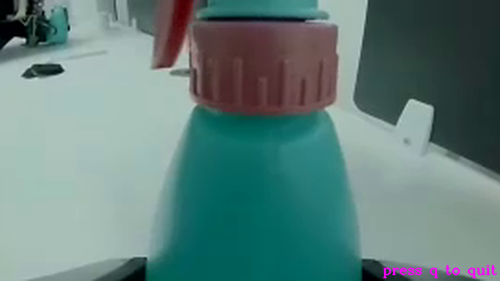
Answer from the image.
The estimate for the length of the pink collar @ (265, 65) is 3.8 cm.
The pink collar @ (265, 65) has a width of 2.2 cm.
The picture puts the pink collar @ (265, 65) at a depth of 6.5 cm.
